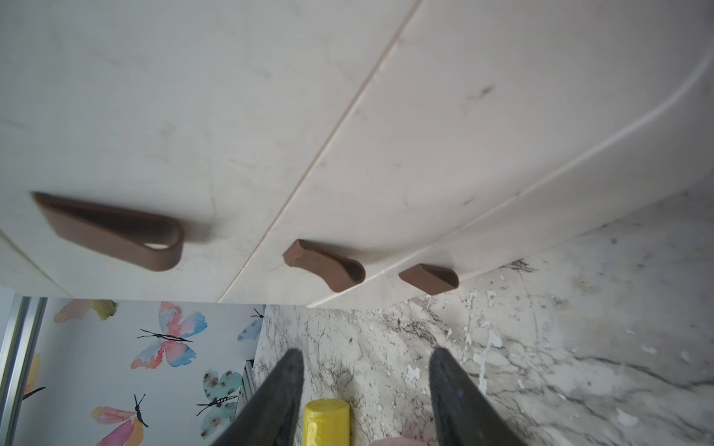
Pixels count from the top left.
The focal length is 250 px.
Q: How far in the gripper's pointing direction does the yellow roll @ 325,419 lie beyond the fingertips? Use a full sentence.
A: Looking down the gripper's axis, the fingertips are behind the yellow roll @ 325,419 by 7.8 cm.
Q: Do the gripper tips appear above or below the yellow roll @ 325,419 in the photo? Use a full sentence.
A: In the photo, the gripper tips are above the yellow roll @ 325,419.
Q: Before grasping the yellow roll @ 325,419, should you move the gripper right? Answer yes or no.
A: No
